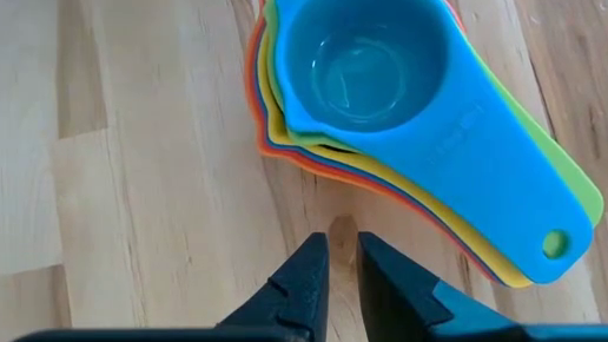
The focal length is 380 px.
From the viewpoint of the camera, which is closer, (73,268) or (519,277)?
(519,277)

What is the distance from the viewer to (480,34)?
19.6cm

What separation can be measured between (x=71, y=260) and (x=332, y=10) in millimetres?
191

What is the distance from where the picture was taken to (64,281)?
0.210 meters

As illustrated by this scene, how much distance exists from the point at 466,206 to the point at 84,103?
210 millimetres

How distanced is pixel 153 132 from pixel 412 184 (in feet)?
0.488

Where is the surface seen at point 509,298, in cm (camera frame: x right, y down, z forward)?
(9.9, 6.2, 18.0)

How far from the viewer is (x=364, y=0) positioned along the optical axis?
13.9 cm

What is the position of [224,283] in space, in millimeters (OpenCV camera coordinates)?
(-42, 59, 199)

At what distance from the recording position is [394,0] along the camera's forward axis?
135 mm

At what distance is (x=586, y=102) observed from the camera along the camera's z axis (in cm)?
18.5

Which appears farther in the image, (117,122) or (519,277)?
(117,122)

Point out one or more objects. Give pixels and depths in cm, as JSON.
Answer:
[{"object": "light-blue cup", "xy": [363, 60], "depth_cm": 14.8}]

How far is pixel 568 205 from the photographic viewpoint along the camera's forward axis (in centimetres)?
12.6

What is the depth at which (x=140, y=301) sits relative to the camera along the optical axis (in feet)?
0.668

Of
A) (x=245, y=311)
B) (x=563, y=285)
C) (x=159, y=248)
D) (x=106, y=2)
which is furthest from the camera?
(x=106, y=2)

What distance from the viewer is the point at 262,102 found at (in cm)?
14.3

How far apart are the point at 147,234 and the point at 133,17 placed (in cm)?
12.5
